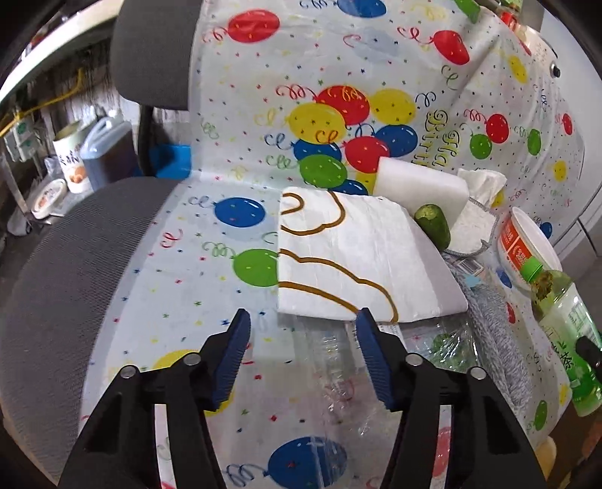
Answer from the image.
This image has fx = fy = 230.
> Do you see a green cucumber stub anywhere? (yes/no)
yes
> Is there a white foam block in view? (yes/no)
yes
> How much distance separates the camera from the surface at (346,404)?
11.8 centimetres
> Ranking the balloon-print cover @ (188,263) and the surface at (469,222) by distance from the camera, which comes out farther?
the surface at (469,222)
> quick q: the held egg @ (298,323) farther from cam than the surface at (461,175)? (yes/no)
I can't find the held egg in this picture.
